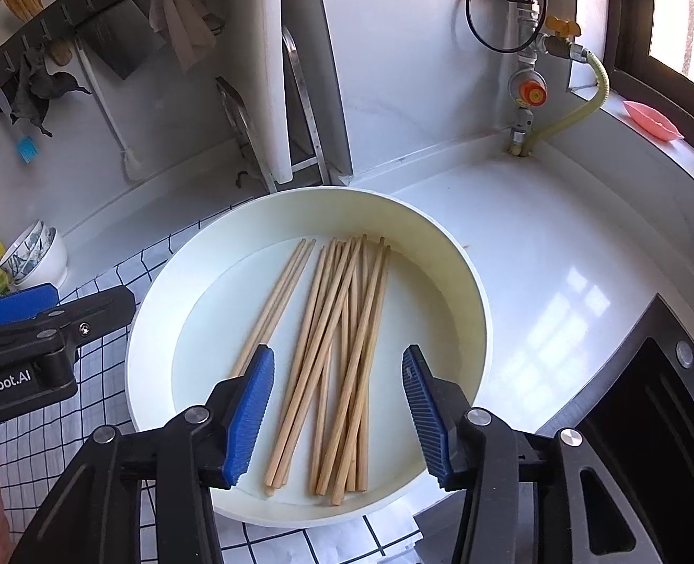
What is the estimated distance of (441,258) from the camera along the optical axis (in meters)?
0.267

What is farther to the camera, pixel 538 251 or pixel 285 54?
pixel 538 251

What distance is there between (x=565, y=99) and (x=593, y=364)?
361 mm

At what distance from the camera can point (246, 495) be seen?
0.634 feet

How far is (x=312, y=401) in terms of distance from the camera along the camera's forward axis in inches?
9.35

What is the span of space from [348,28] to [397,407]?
1.136ft

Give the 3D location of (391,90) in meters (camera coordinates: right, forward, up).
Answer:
(0.052, 0.317, 0.217)

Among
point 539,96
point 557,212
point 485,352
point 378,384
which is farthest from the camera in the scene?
point 557,212

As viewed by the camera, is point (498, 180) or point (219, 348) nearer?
point (219, 348)

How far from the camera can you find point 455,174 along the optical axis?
425 mm

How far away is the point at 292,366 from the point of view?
0.835 feet

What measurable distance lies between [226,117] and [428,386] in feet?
1.826

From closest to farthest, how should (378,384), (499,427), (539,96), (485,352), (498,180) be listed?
(499,427) < (485,352) < (378,384) < (539,96) < (498,180)

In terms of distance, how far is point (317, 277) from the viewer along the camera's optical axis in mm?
307

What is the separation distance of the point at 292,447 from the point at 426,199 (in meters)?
0.330

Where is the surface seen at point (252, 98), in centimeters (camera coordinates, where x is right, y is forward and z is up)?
(-9.7, 28.3, 19.1)

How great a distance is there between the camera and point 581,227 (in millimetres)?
340

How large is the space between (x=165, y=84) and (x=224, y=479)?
0.556 meters

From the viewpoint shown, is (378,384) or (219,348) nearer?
(378,384)

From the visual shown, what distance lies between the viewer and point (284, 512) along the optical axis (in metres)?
0.168

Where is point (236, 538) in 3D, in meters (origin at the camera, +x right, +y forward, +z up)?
(-0.088, 0.189, -0.210)

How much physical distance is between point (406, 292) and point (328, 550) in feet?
0.759

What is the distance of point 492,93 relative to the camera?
1.236 ft
